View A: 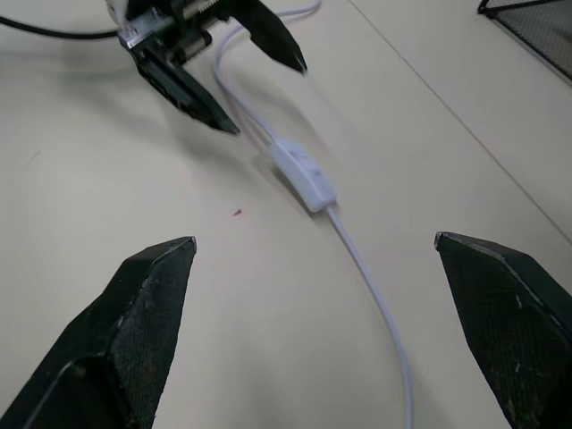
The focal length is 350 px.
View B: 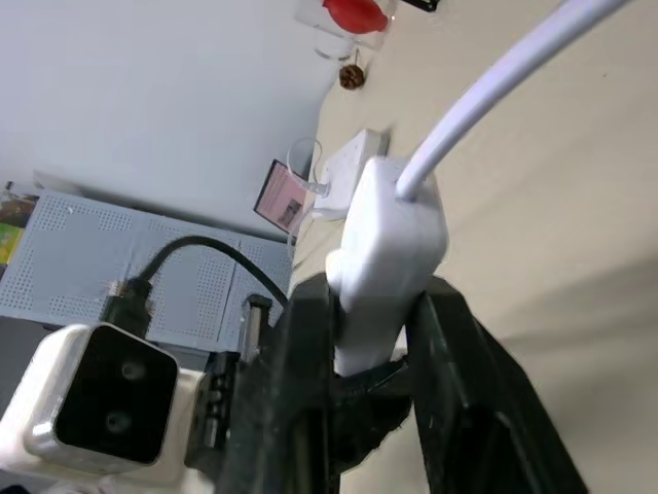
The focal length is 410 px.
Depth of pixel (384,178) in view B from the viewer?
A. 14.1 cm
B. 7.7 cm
B.
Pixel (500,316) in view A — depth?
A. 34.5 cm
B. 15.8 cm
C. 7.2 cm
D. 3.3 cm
C.
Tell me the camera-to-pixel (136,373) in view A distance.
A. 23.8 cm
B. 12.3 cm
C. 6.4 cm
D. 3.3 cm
C.
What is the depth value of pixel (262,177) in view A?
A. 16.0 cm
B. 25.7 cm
B.
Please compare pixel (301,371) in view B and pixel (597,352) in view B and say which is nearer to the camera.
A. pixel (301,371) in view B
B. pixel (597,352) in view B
A.
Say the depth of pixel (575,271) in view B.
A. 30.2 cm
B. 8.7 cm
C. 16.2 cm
C.
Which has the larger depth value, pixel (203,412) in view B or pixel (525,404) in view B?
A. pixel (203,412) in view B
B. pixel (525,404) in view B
A.
